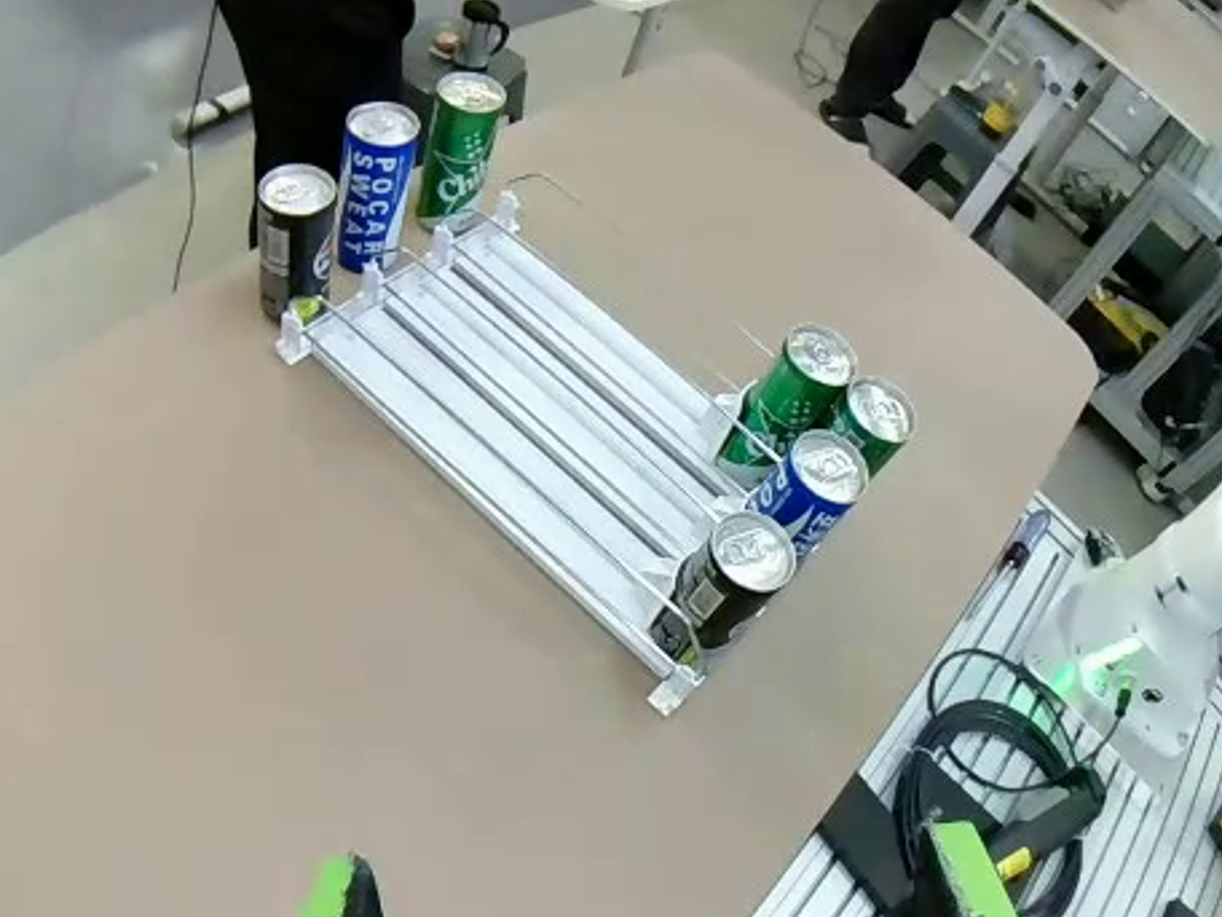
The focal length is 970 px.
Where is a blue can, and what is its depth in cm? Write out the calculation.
Location: (821, 475)
Edges: (782, 462), (841, 513)
Span in pixels = √((841 - 782)² + (513 - 462)²) = 78 px
Real span ≈ 4.6 cm
Distance = focal length · real span / span in pixels = 970 · 4.6 / 78 = 57.2 cm
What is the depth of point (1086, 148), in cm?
282.9
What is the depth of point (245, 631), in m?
0.571
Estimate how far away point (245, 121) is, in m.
2.054
